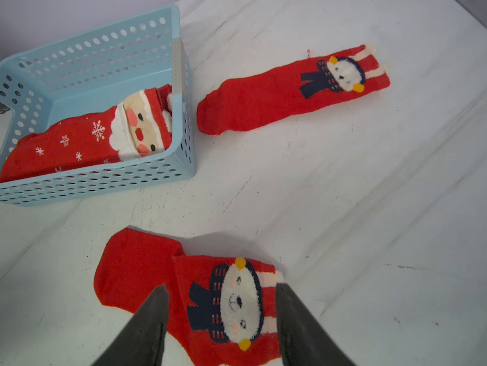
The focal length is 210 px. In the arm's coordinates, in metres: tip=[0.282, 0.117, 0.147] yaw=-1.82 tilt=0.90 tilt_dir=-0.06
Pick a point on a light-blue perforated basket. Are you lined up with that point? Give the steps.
Light-blue perforated basket: pixel (73, 187)
Going straight down, the gripper lands at: (246, 286)
Error right in the image ~ -0.209 m
Error up in the image ~ 0.100 m
Image right, in the arm's axes = (cos(yaw), sin(yaw)) = (cos(-1.82), sin(-1.82)) = (-0.247, -0.969)
Image up, in the arm's axes = (-sin(yaw), cos(yaw)) = (0.969, -0.247)
Move = error right * image right + error up * image up = -0.209 * (-0.247, -0.969) + 0.100 * (0.969, -0.247) = (0.149, 0.178) m
New position = tip + move = (0.282, 0.117) + (0.149, 0.178) = (0.431, 0.295) m
Distance to move = sqrt(0.149**2 + 0.178**2) = 0.232 m
Lined up (within 0.02 m)? 0.232 >= 0.02, so no
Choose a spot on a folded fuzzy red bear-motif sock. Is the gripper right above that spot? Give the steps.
Folded fuzzy red bear-motif sock: pixel (193, 301)
Going straight down, the gripper lands at: (246, 286)
Error right in the image ~ -0.052 m
Error up in the image ~ -0.013 m
Image right, in the arm's axes = (cos(yaw), sin(yaw)) = (cos(-1.82), sin(-1.82)) = (-0.247, -0.969)
Image up, in the arm's axes = (-sin(yaw), cos(yaw)) = (0.969, -0.247)
Move = error right * image right + error up * image up = -0.052 * (-0.247, -0.969) + (-0.013) * (0.969, -0.247) = (0.000, 0.054) m
New position = tip + move = (0.282, 0.117) + (0.000, 0.054) = (0.282, 0.171) m
Distance to move = sqrt(0.000**2 + 0.054**2) = 0.054 m
Lined up (within 0.02 m)? 0.054 >= 0.02, so no
